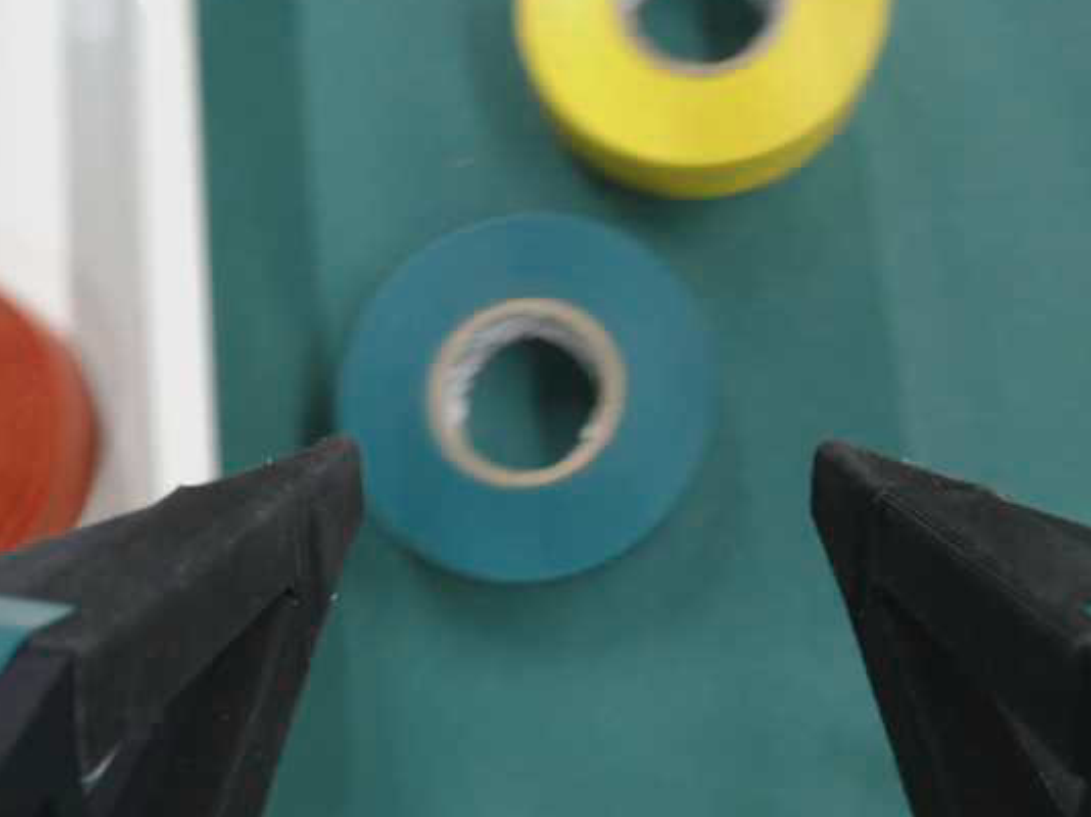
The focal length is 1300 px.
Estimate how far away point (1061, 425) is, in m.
0.260
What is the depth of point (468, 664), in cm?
25.8
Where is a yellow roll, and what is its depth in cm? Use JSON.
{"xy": [675, 127], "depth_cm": 26.0}
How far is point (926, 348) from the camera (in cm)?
26.5
